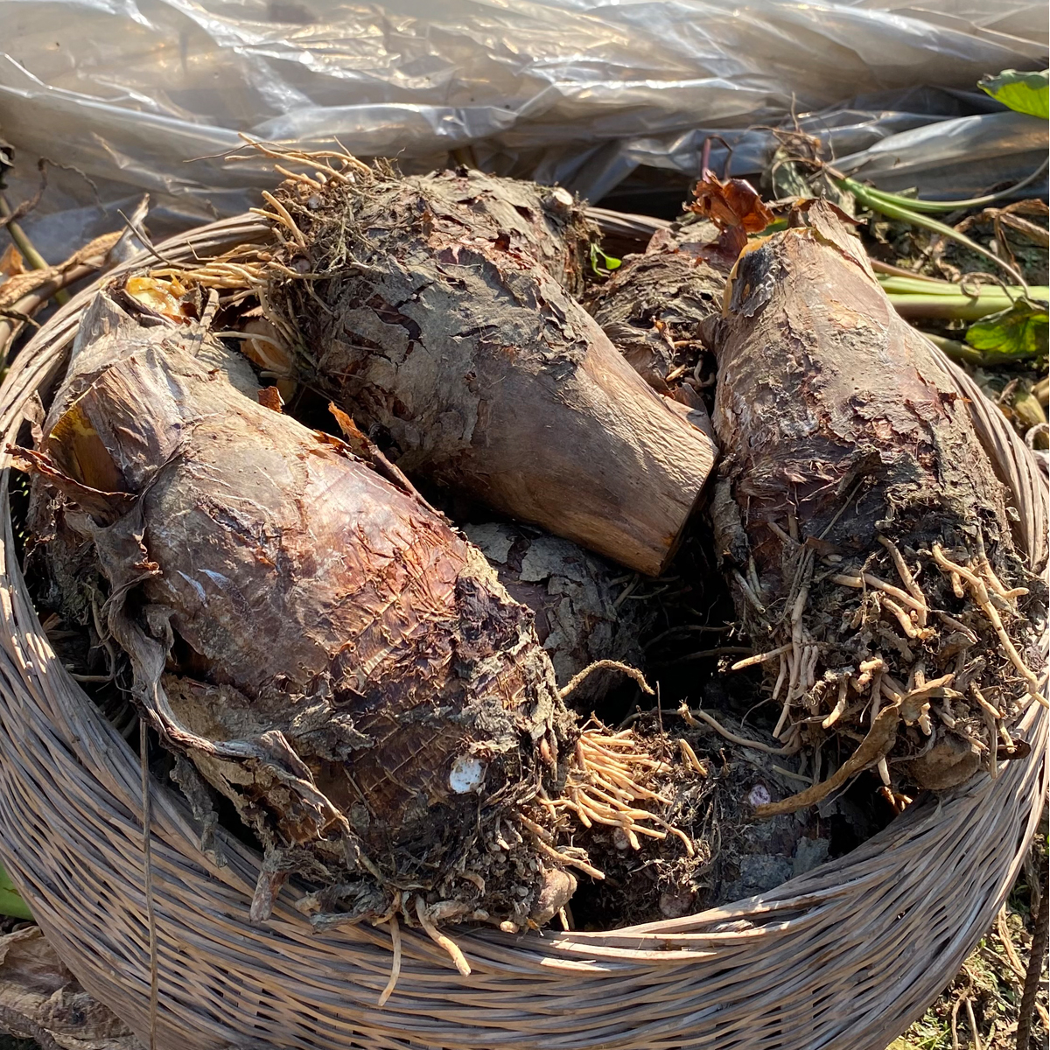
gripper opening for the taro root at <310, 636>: 11.4 cm
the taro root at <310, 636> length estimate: 23.0 cm
